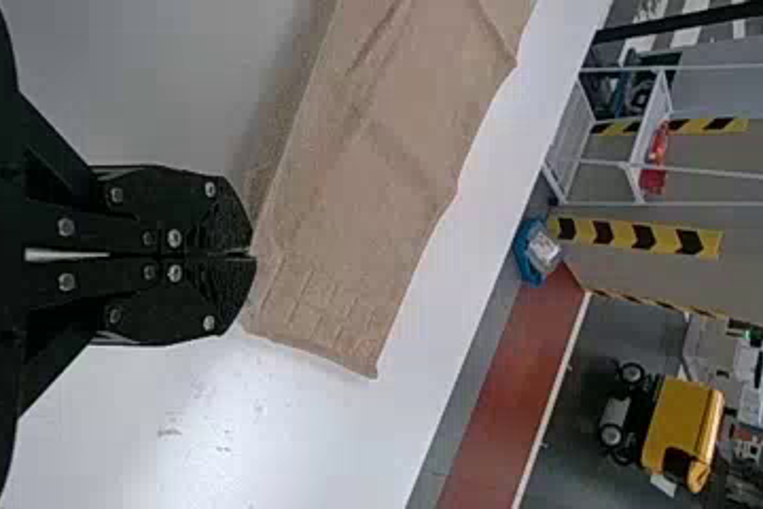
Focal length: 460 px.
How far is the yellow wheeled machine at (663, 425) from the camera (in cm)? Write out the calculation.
Actual size ~ 72.7 cm
Endpoints: (647, 469), (680, 379)
Size in pixels = sqrt((680 - 647)**2 + (469 - 379)**2) = 96 px
Depth = focal length * actual size / size in pixels = 460 * 72.7 / 96 = 348.4 cm
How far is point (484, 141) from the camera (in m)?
0.549
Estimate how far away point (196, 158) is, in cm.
31.4
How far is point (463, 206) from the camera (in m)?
0.535
